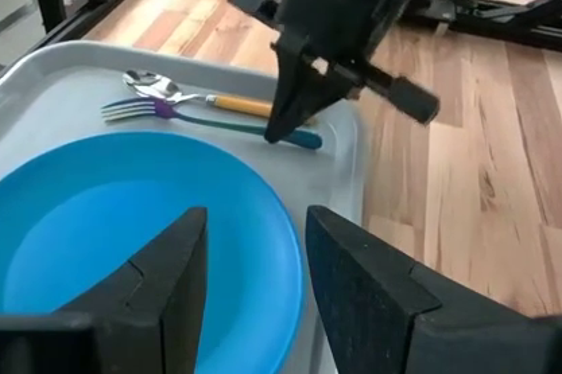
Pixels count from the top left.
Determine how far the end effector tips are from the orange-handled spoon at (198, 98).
34.6 centimetres

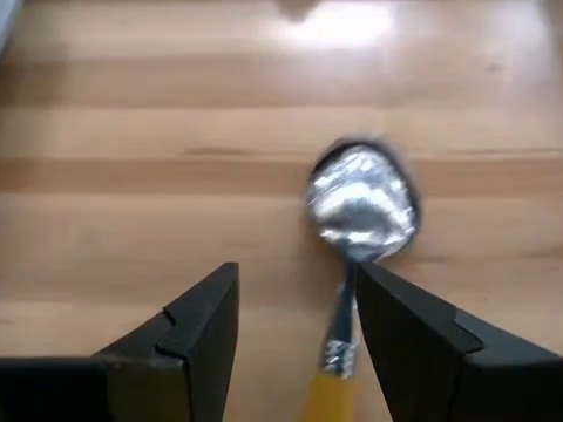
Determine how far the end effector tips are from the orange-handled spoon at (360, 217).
3.8 centimetres

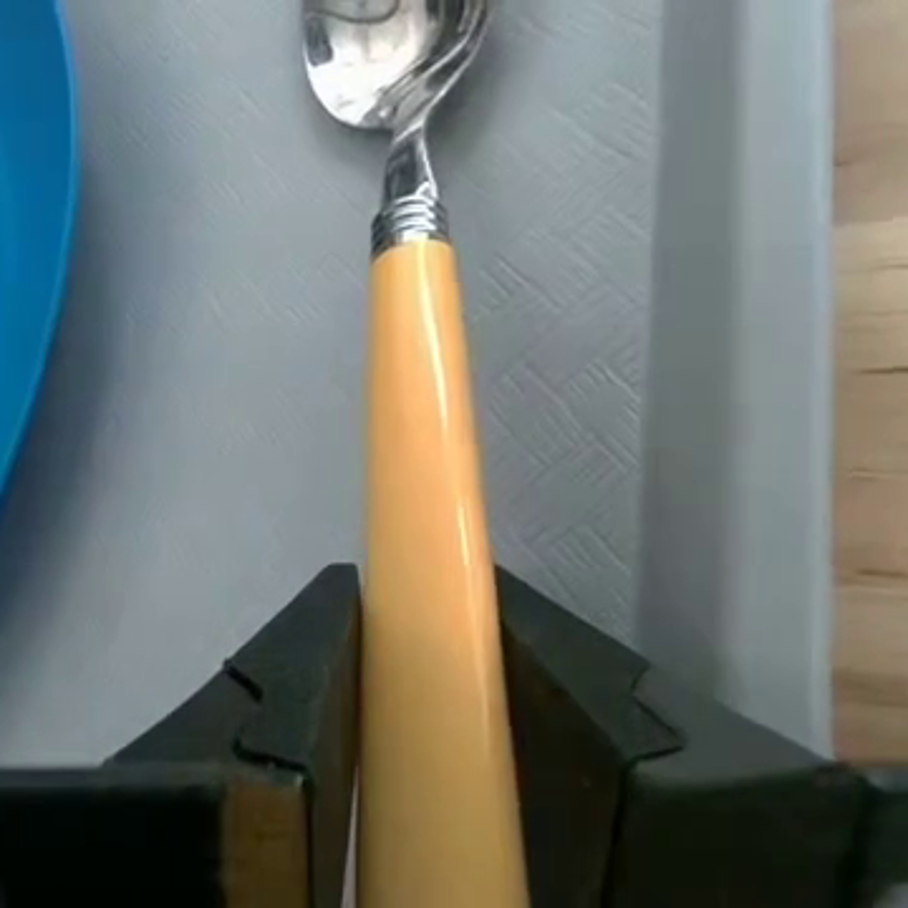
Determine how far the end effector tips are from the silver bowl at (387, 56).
9.4 centimetres

